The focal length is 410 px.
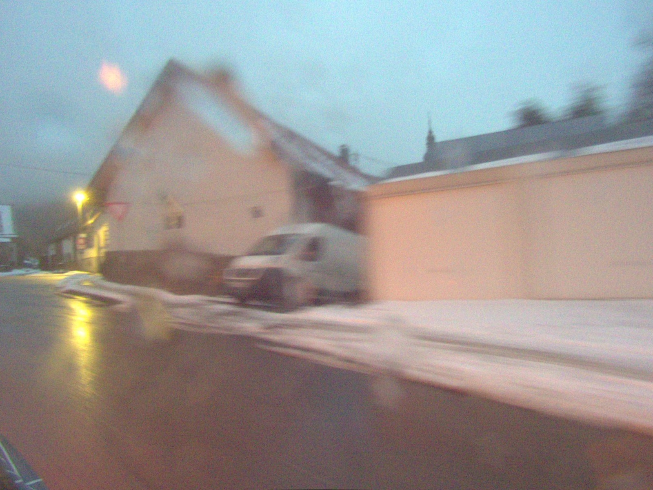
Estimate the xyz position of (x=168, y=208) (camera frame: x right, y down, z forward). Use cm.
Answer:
(-678, -152, 1743)

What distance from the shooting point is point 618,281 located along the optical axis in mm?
6683

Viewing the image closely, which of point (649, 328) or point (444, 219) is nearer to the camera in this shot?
point (649, 328)

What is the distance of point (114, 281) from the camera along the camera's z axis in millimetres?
15438

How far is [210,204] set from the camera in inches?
652

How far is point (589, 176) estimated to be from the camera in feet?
22.5

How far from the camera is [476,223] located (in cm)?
758

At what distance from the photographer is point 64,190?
1380cm

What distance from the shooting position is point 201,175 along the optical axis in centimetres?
1685

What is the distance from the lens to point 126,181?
726 inches

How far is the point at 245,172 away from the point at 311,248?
22.3 feet

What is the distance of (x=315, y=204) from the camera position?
16.4 m

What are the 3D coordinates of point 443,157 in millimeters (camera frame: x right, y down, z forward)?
(2244, -1625, 7800)

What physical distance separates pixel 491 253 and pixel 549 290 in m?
1.12

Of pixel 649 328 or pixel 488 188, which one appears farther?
pixel 488 188

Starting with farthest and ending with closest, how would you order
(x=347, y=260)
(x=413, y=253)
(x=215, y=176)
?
(x=215, y=176)
(x=347, y=260)
(x=413, y=253)

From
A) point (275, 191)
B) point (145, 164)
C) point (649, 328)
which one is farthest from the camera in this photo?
point (145, 164)

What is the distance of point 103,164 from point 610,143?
60.9ft

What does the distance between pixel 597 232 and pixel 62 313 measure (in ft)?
35.2

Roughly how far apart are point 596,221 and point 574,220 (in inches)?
12.3

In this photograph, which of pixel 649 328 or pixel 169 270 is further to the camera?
pixel 169 270

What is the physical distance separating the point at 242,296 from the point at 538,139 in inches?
280

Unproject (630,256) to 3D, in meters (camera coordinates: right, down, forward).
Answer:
(4.91, 0.18, 6.61)
